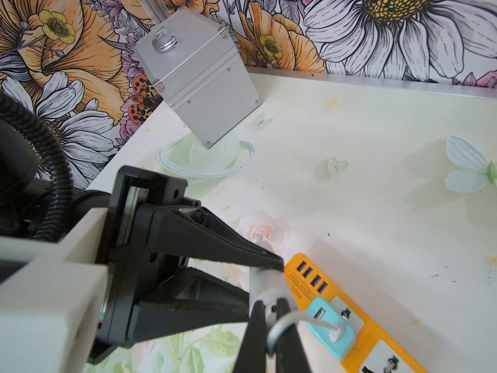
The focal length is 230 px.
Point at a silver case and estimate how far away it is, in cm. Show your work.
Position in the image: (198, 74)
Edges: (166, 101), (234, 43)
Size in the image = sqrt((234 - 166)^2 + (101 - 43)^2) = 89 px
Actual size ≈ 15.6 cm
Distance = focal length * actual size / size in the image = 230 * 15.6 / 89 = 40.3 cm
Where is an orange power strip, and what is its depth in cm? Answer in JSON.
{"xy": [376, 355], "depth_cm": 20.2}
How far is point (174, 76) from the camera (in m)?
0.391
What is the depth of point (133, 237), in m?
0.123
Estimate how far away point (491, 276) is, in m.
0.239
